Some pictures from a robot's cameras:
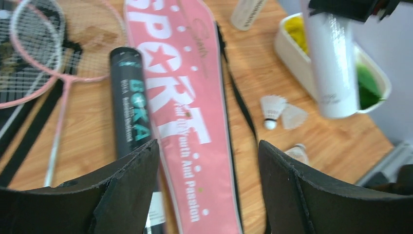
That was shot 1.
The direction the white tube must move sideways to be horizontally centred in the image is left.
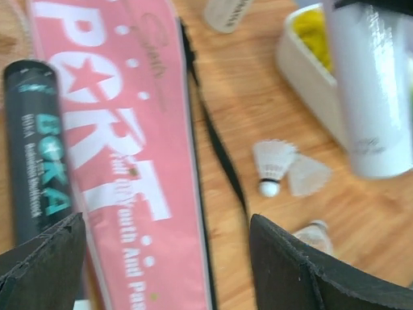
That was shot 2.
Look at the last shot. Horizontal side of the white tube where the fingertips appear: left
